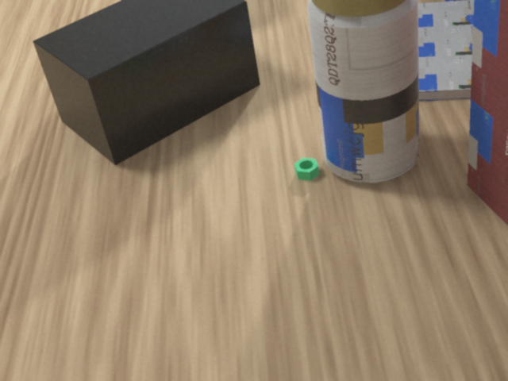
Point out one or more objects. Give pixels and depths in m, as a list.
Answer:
- box (148, 69): 0.609 m

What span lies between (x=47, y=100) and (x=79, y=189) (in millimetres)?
147

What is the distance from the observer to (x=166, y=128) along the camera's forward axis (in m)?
0.646

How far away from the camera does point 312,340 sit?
1.538 feet

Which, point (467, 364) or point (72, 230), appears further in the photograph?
point (72, 230)

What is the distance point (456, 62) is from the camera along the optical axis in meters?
0.658

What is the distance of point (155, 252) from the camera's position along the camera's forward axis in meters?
0.547

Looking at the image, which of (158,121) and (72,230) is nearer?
(72,230)

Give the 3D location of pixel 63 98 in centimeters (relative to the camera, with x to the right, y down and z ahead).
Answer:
(-15.6, -7.6, 65.1)

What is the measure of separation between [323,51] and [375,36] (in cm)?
3.8

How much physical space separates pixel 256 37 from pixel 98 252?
11.76 inches

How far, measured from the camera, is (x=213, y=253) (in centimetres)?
53.8

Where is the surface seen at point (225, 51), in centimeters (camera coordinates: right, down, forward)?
(-2.3, -11.4, 65.1)

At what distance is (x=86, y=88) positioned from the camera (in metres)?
0.592

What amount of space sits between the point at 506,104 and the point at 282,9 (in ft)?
1.219

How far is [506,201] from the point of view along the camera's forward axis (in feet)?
1.668

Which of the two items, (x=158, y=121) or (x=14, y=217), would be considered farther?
(x=158, y=121)

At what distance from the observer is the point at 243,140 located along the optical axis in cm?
63.3
